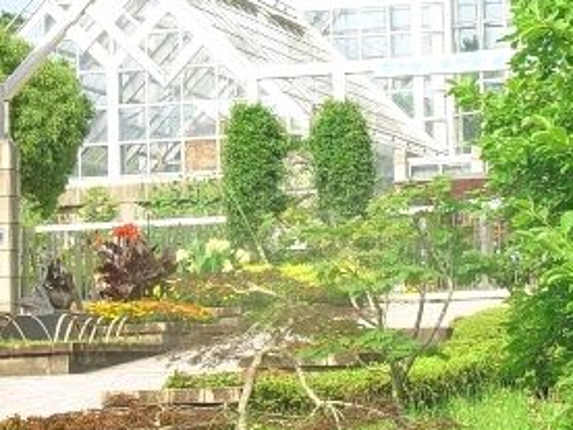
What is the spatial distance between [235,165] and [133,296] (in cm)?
714

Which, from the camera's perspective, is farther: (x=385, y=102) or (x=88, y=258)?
(x=385, y=102)

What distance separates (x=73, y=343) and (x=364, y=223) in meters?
8.88

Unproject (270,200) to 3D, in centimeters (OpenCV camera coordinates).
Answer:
(-29, -28, 3282)

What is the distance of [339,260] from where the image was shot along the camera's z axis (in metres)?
10.7

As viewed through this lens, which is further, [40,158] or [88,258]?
[40,158]

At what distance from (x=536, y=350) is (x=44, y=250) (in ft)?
78.6

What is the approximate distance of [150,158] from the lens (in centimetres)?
3775

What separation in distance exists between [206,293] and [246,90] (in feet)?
85.3

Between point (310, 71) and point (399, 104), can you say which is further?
point (399, 104)

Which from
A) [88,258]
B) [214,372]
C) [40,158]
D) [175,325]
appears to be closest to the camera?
[214,372]

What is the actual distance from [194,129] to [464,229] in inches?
1003

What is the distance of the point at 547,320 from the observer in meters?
9.17

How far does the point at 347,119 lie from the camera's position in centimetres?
3356

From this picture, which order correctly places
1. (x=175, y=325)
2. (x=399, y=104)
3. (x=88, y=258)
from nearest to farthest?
1. (x=175, y=325)
2. (x=88, y=258)
3. (x=399, y=104)

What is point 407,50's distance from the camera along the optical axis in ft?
156

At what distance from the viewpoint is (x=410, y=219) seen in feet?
37.8

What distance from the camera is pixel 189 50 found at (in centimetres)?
3619

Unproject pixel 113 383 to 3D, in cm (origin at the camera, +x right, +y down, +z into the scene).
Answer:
(-172, 167, 1757)

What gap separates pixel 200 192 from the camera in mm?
35120

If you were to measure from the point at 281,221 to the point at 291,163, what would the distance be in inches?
869

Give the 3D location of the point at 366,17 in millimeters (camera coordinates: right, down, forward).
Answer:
(2220, -5506, 48203)

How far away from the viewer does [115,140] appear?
38.2 metres
